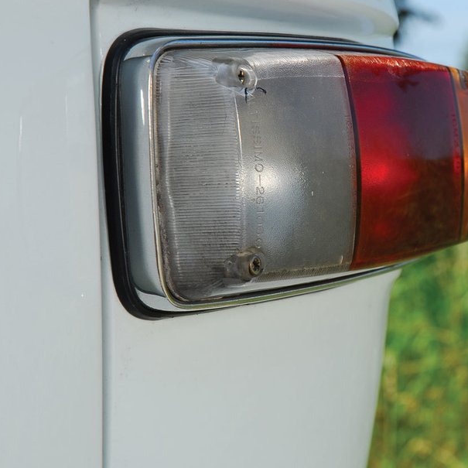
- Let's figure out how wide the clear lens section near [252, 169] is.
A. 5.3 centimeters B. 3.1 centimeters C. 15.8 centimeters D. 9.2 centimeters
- D
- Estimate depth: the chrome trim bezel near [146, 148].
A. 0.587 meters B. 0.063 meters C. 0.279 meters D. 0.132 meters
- A
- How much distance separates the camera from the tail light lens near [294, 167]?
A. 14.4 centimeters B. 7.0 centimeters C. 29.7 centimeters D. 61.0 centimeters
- D
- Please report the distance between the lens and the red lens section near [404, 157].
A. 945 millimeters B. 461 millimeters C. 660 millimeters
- C
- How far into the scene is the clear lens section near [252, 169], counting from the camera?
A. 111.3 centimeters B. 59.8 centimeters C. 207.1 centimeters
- B
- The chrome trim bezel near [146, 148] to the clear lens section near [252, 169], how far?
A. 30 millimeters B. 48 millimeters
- B
